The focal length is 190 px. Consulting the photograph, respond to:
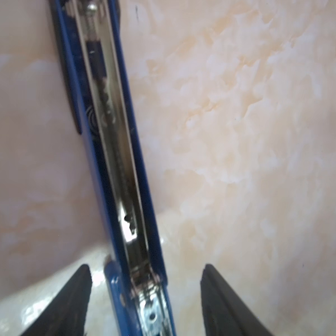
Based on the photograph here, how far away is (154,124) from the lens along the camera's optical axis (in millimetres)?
117

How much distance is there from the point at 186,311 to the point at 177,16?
0.630ft

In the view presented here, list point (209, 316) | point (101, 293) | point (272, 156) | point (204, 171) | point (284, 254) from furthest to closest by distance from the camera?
point (284, 254) > point (272, 156) > point (204, 171) > point (101, 293) > point (209, 316)

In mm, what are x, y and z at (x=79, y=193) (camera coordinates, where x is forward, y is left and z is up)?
(98, 49, -13)

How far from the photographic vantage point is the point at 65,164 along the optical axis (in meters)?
0.093

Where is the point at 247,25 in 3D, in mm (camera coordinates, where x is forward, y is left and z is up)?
(148, -58, 100)

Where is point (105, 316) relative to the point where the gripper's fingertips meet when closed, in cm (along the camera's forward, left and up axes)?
(2.0, 2.7, -3.6)

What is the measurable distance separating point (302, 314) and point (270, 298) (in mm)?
70

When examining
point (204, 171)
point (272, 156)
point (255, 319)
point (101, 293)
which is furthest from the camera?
point (272, 156)

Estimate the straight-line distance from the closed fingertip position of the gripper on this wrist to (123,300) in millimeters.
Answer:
18

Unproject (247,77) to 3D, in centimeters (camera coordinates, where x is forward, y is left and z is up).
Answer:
(15.4, -6.0, 6.6)

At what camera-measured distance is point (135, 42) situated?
0.106 m

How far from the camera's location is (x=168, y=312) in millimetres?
103

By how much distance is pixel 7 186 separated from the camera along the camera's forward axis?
0.081m

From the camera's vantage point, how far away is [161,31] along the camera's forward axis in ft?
0.372

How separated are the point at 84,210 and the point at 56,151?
0.033 meters

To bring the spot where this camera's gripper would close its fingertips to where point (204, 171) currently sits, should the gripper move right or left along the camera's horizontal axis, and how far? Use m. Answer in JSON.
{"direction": "right", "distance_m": 0.038}

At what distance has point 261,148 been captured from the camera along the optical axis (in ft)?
0.559

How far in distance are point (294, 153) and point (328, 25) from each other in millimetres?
121

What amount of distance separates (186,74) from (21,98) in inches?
3.76

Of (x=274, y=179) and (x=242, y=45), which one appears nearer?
(x=242, y=45)

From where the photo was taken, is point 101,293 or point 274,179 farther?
point 274,179

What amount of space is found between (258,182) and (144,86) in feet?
0.406

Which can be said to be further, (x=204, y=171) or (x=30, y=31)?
(x=204, y=171)

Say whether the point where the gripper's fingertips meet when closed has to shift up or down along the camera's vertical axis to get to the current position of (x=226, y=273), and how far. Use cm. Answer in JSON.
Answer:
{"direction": "down", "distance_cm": 3.2}

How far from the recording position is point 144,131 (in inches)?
4.49

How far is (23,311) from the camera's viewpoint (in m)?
0.089
